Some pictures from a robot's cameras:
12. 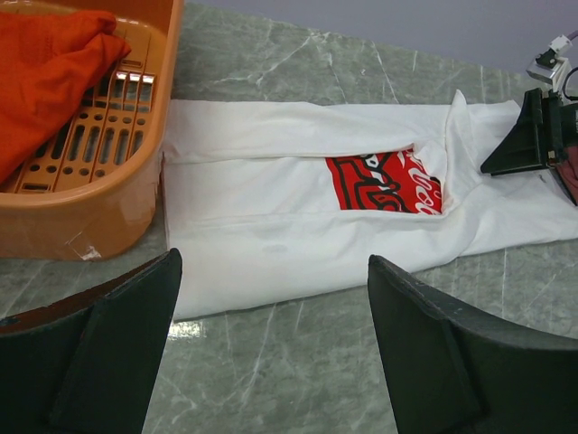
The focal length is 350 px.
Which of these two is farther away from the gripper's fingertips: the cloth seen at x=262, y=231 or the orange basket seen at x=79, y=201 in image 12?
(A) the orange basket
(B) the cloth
B
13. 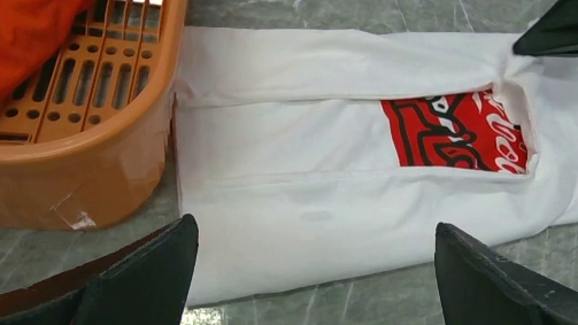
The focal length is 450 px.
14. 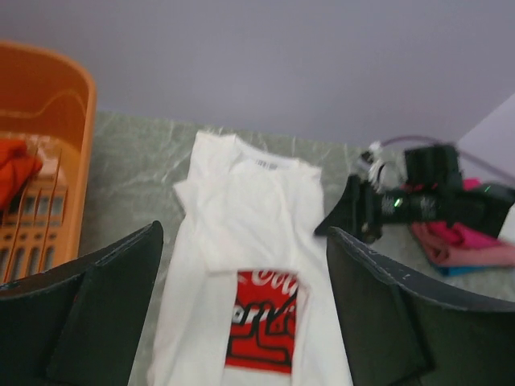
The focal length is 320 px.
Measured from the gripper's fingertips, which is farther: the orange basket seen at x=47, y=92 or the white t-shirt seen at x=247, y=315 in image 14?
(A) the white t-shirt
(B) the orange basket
B
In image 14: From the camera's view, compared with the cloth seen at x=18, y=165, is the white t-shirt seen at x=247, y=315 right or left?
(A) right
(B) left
A
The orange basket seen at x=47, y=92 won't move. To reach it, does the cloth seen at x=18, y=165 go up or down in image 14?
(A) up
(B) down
A
